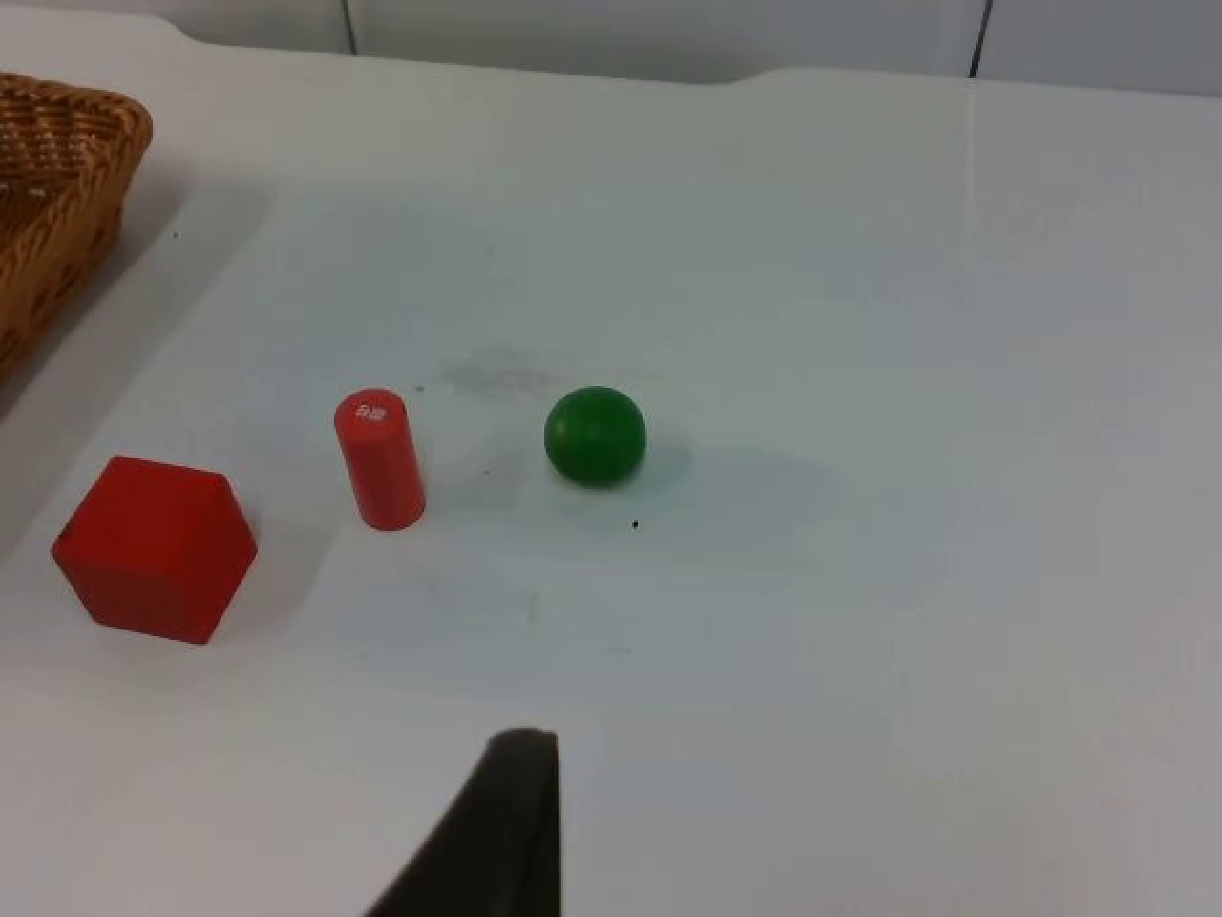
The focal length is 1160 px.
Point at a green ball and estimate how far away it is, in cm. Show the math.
Position in the image: (596, 425)
Endpoints: (545, 436), (646, 436)
Apparent size = 646 - 545 = 101 px
Real size ≈ 4.3 cm
Distance = focal length × real size / apparent size = 1160 × 4.3 / 101 = 49.4 cm
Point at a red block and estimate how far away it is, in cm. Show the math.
Position in the image: (155, 549)
Endpoints: (112, 625), (199, 470)
Apparent size = √((199 - 112)² + (625 - 470)²) = 178 px
Real size ≈ 6.9 cm
Distance = focal length × real size / apparent size = 1160 × 6.9 / 178 = 45.0 cm
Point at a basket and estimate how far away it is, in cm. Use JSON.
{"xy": [73, 142], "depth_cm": 60.0}
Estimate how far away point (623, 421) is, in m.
0.484
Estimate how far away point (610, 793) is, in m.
0.412
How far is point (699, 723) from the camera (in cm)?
43.0
